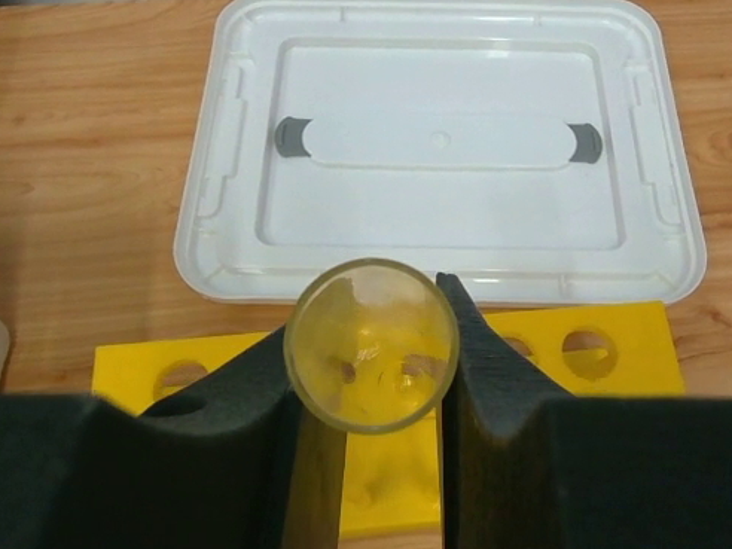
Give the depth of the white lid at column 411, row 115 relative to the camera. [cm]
I'd say 40.8 centimetres.
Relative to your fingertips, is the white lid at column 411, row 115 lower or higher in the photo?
The white lid at column 411, row 115 is higher in the photo.
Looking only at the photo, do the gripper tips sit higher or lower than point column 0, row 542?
The gripper tips are higher in the photo.
